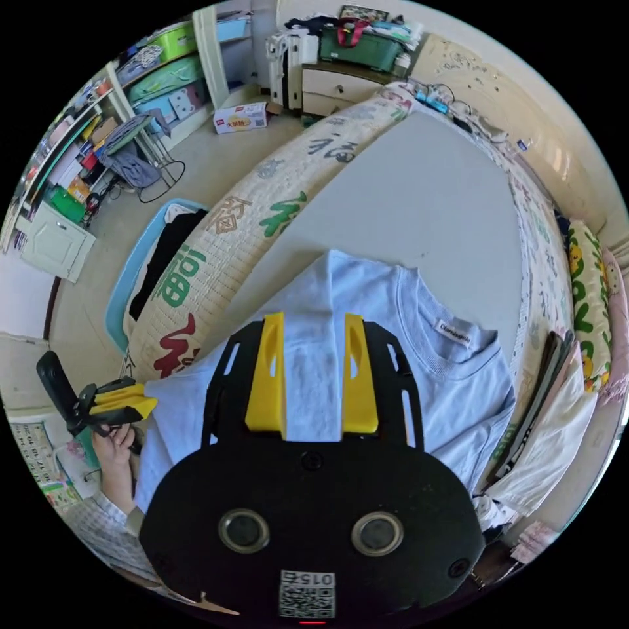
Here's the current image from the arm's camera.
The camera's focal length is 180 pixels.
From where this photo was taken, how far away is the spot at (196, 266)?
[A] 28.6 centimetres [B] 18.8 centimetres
A
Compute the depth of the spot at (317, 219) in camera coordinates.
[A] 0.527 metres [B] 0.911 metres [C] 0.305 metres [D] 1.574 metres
C
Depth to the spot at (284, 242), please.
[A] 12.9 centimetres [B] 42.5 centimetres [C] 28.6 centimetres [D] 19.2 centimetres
C
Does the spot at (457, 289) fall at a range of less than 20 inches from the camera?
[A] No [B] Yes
B
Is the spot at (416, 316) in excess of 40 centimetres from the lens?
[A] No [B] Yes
A
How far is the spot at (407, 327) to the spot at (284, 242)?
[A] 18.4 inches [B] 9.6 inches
B
